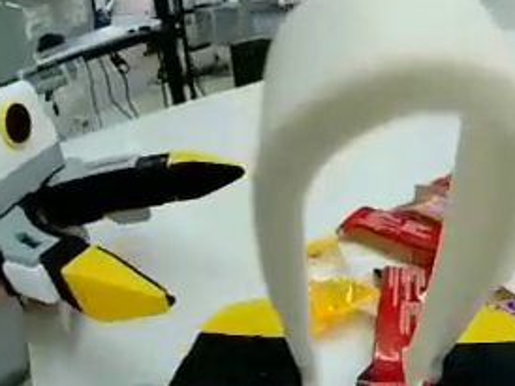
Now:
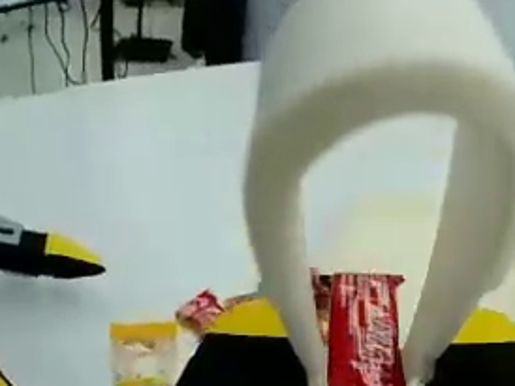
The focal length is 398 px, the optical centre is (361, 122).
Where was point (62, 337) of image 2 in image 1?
[200, 292]
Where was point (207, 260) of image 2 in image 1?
[353, 192]
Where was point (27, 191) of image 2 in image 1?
hidden
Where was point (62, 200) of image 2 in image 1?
hidden
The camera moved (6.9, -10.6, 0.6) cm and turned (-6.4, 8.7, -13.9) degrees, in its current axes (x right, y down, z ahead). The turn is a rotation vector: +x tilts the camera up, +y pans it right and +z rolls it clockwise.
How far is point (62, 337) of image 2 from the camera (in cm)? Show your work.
Same point in image 1: (200, 292)
Lens distortion: too large to triangulate
Depth by eye ≈ 19.5 cm
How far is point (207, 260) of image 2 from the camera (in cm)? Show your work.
Same point in image 1: (353, 192)
Lens distortion: too large to triangulate
Depth by eye ≈ 30.8 cm
